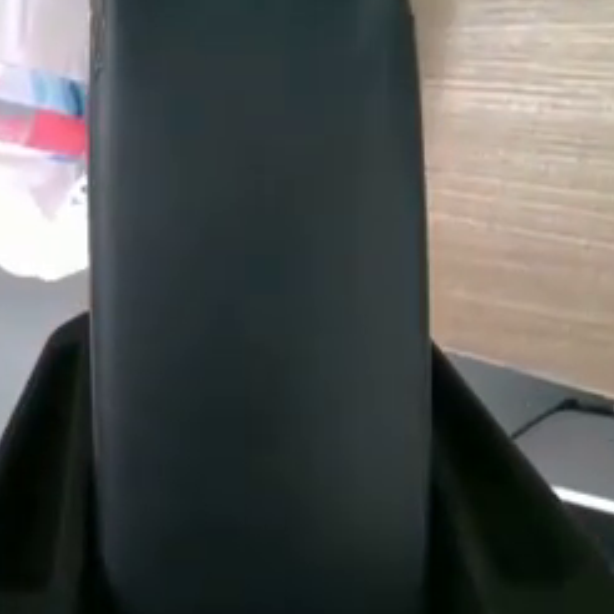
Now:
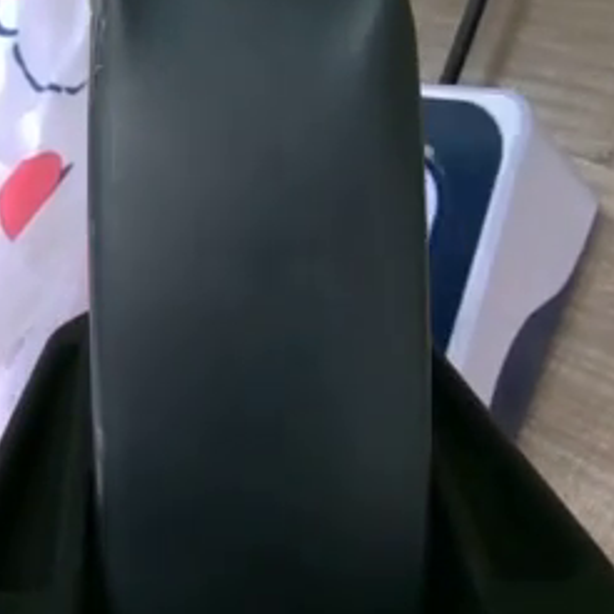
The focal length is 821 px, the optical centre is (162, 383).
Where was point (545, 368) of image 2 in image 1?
hidden
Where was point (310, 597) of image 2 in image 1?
moved
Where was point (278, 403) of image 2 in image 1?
moved
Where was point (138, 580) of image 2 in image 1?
on the gripper
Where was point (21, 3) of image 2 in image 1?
out of view
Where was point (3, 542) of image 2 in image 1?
on the gripper
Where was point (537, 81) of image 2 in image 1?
out of view
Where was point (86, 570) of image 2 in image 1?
on the gripper
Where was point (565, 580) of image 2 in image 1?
on the gripper
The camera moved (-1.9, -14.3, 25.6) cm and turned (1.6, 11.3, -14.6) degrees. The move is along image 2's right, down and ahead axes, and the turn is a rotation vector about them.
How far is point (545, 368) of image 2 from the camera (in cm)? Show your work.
Same point in image 1: hidden, so can't triangulate
Depth ≈ 20.0 cm
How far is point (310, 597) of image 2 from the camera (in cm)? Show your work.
Same point in image 1: it moved, so can't triangulate
Depth ≈ 8.6 cm
